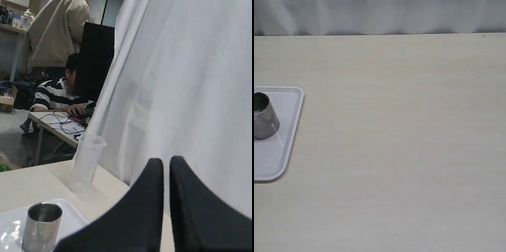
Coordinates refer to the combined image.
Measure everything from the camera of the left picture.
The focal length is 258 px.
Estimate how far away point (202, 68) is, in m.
0.770
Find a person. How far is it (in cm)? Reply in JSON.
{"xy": [57, 94], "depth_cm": 191.2}
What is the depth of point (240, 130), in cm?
70.7
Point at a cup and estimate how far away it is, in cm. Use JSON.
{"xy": [41, 226], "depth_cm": 53.8}
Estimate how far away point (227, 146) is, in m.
0.728
